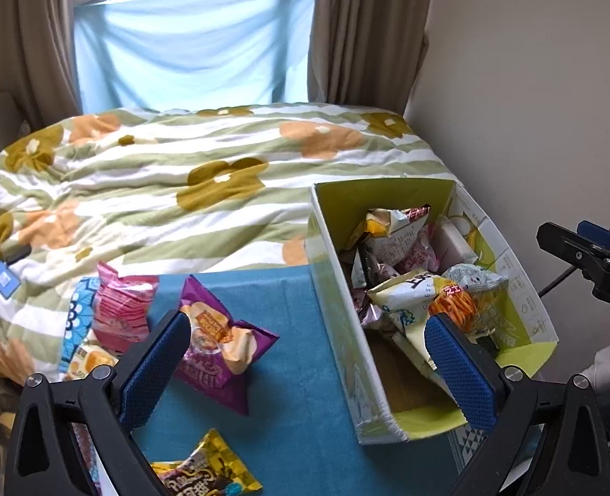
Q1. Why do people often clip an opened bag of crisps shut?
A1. It keeps out moist air so the crisps stay crunchy for longer.

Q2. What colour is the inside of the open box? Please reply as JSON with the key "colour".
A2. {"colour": "yellow-green"}

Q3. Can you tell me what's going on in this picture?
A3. Snack packets lie on a blue cloth beside an open box holding more packets, with a flower-patterned bed and a covered window behind them and dark gripper jaws in the foreground.

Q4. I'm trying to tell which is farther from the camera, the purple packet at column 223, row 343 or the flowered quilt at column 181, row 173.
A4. The flowered quilt.

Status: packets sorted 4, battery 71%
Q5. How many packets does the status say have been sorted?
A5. 4 packets

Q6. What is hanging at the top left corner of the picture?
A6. A brown curtain

